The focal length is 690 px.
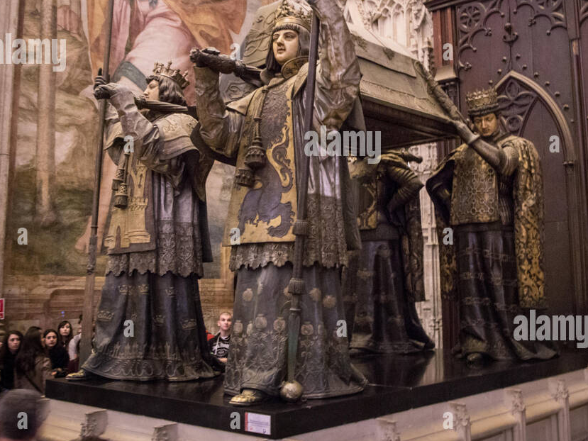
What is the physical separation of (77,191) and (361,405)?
660 cm

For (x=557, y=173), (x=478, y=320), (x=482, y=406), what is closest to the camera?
(x=482, y=406)

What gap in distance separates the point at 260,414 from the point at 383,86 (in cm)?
269

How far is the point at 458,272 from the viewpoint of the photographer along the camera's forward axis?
5.57 meters

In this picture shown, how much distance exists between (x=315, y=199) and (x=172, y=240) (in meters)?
1.25

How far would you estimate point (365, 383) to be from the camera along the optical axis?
383cm

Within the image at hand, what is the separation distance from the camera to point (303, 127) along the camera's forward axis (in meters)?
3.64

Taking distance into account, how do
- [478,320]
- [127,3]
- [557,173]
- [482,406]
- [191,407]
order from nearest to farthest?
[191,407] → [482,406] → [478,320] → [557,173] → [127,3]

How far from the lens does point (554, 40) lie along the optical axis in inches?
327

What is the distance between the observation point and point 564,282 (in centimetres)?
803

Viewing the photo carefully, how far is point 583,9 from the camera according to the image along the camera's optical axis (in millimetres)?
8013

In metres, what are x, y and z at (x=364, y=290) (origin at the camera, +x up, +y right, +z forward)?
(-0.58, 0.59, 5.79)

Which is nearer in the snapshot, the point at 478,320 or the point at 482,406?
the point at 482,406

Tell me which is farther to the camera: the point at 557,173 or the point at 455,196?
the point at 557,173

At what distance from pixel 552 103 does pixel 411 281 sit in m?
3.73

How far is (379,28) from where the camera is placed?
10.5m

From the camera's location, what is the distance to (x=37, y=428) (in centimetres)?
358

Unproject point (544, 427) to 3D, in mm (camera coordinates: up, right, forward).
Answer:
(-1467, 1780, 4898)

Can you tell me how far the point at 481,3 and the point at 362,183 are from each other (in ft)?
15.4

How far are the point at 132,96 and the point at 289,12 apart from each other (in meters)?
1.12

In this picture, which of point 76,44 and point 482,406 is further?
point 76,44

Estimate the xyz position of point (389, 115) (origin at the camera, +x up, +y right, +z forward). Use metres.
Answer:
(0.77, 0.70, 5.03)

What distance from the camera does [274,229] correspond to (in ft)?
12.2
